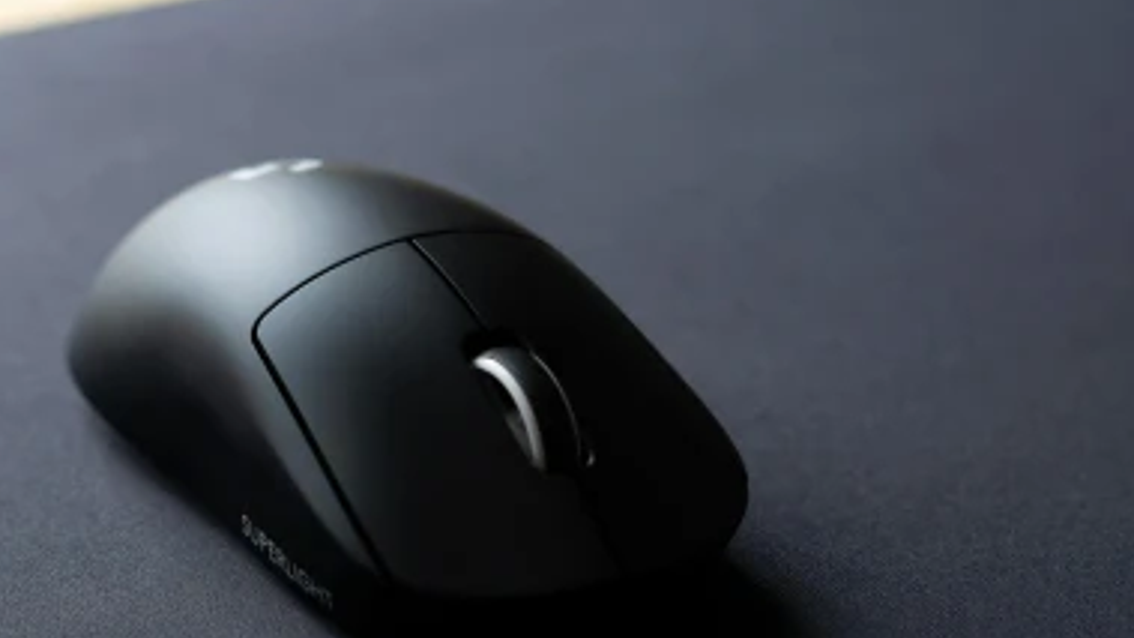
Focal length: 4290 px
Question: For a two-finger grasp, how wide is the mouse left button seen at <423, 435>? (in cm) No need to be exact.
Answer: 3 centimetres

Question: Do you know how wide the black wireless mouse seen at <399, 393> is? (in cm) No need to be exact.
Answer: 6 centimetres

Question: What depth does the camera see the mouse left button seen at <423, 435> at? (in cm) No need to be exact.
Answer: 63 centimetres

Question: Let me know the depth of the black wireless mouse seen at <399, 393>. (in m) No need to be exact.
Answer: 0.63 metres

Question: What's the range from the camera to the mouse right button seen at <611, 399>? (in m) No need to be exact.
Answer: 0.64 metres

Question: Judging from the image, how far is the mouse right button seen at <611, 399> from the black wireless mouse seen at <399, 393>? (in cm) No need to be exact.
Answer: 3 centimetres

